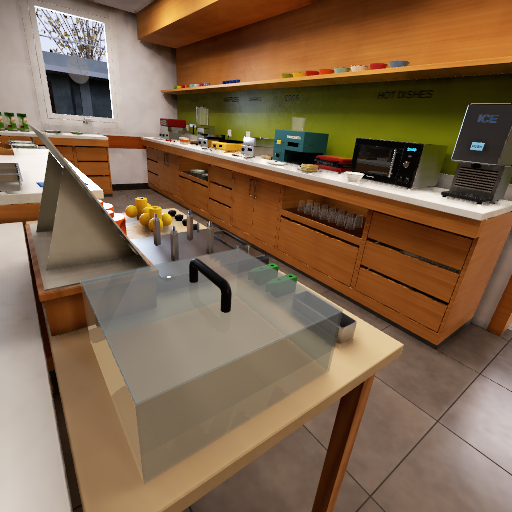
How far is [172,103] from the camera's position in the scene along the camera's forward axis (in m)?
5.302

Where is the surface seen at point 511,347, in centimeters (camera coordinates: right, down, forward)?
(168.8, 60.4, 199.0)

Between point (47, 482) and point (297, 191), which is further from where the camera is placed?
point (297, 191)

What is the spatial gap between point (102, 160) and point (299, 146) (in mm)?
3319

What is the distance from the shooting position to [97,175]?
492.5 cm

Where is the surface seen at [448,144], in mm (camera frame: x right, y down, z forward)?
(1364, -790, 2134)

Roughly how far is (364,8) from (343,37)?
9.48 inches

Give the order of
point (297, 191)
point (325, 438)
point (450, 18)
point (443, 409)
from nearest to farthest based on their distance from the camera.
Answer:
point (325, 438), point (443, 409), point (450, 18), point (297, 191)

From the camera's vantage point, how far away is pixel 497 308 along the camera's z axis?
81.85 inches

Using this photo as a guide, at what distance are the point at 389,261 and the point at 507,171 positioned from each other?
2.665ft

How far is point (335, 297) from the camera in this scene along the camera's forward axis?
7.921 ft

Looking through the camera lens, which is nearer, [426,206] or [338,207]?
[426,206]

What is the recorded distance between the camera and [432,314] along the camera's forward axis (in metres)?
1.850

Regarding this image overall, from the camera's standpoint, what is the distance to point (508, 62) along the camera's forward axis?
1.595 meters

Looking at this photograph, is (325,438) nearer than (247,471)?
No

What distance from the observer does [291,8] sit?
9.708ft

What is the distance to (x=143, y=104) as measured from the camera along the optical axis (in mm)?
5033

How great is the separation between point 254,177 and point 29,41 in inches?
145.97

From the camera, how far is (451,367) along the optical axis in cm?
176.5

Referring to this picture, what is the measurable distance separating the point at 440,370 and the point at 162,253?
5.642 feet

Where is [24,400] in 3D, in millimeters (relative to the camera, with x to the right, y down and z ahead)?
(-344, 215, 447)

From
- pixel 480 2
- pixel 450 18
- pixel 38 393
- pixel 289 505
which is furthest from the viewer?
pixel 450 18

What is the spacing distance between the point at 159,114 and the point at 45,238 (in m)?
5.224
